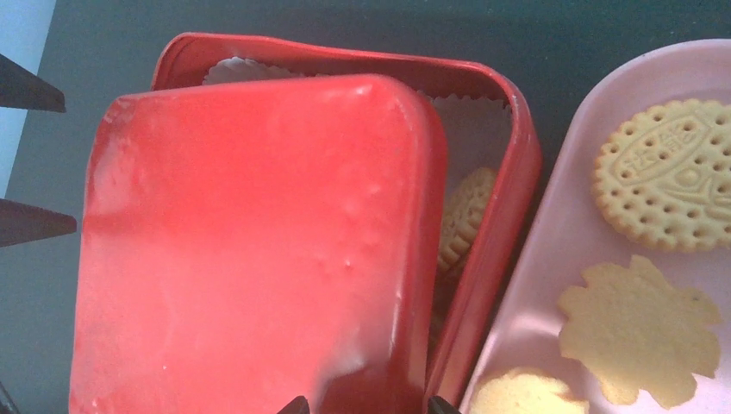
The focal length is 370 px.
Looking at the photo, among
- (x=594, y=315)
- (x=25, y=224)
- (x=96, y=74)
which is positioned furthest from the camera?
(x=96, y=74)

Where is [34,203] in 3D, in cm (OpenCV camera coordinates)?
(-34.1, -0.5, 38.6)

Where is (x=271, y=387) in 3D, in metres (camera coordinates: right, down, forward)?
(-0.028, 0.056, 0.115)

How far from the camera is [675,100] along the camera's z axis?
0.391 ft

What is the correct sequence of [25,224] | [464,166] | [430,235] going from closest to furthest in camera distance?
1. [430,235]
2. [464,166]
3. [25,224]

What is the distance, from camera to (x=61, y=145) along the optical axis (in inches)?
14.53

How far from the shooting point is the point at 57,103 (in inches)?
8.37

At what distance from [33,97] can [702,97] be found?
29.9 centimetres

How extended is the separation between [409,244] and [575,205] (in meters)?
0.078

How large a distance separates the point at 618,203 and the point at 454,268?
0.193 feet

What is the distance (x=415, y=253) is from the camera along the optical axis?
0.309 ft

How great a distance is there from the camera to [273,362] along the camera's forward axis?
0.115 m

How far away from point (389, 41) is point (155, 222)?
13.9 cm

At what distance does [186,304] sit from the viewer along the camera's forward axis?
14.1cm

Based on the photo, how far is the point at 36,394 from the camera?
1.102ft

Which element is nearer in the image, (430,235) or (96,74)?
(430,235)

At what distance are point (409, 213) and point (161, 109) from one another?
12.5 centimetres

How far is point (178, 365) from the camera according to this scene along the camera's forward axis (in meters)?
0.141

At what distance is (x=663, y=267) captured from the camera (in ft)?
0.398

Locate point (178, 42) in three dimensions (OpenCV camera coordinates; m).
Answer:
(-0.092, -0.084, 0.187)

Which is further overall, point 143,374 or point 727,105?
point 143,374

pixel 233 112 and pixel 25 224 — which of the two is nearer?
pixel 233 112

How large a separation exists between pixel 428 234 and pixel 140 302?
0.433 feet
